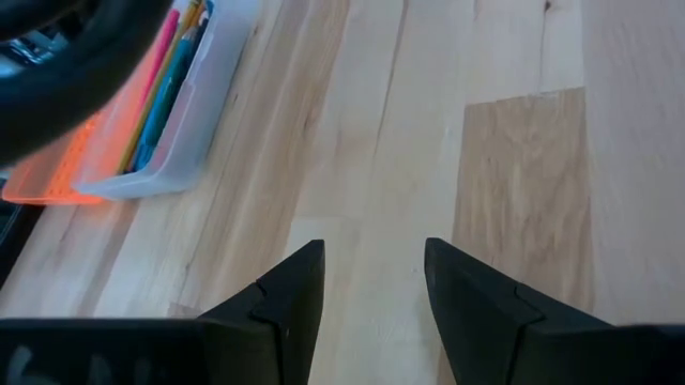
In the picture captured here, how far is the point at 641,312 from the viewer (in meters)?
0.10

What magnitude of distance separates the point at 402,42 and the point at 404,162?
0.08 m

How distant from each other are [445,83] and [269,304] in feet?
0.49

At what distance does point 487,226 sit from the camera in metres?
0.14

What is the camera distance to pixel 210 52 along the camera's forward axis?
0.27m

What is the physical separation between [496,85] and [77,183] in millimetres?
324

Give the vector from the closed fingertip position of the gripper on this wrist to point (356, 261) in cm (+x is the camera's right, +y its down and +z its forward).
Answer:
(-0.4, 1.2, 5.3)

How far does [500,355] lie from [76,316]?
0.33 metres

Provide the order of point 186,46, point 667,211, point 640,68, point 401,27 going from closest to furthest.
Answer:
point 667,211 < point 640,68 < point 401,27 < point 186,46

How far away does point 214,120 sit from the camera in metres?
0.27

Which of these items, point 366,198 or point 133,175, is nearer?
point 366,198

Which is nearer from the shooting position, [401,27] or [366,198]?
[366,198]

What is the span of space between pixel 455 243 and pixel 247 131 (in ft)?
0.57

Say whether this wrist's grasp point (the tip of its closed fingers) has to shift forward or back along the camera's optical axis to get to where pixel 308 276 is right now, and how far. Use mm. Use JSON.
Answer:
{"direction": "back", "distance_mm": 31}

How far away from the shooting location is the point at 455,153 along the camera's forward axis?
15.8 cm

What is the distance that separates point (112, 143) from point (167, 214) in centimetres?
11.2

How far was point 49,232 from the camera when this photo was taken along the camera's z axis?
376 millimetres

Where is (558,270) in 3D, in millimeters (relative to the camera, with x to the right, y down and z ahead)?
(74, 26, 119)

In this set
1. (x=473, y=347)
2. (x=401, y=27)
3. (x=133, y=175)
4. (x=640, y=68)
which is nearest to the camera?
(x=473, y=347)

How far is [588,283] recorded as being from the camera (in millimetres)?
113

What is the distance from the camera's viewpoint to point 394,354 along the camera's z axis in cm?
13.7

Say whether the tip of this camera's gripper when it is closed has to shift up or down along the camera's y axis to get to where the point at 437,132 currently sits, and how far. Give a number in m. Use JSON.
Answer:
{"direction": "up", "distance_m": 0.050}

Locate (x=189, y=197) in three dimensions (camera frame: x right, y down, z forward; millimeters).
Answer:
(-115, 1, 257)

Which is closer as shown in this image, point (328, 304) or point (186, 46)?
point (328, 304)

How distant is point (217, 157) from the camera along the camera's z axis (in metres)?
0.26

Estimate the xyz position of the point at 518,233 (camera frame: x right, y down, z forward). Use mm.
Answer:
(66, 14, 130)

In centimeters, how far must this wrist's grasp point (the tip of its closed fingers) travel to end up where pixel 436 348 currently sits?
5.0
